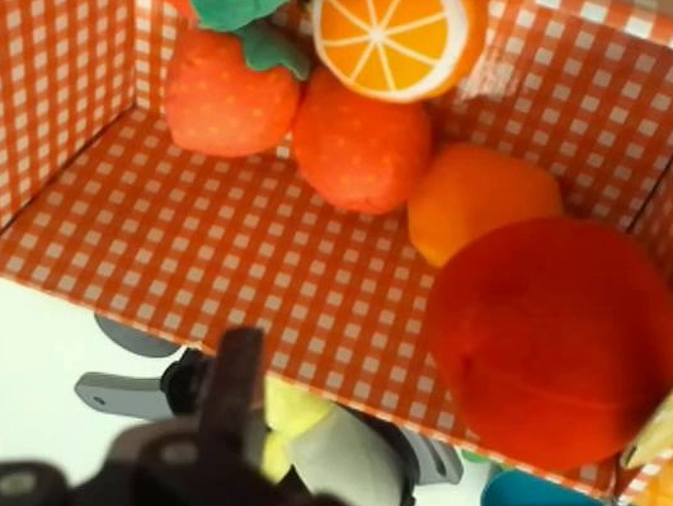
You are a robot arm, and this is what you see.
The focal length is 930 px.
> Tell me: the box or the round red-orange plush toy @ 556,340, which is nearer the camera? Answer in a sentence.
That would be the round red-orange plush toy.
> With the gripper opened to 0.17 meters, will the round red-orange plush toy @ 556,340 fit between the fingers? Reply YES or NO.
YES.
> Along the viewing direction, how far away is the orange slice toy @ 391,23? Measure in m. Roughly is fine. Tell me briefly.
Estimated at 0.29 meters.
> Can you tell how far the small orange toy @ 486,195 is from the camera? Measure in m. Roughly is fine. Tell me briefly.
Looks like 0.33 meters.
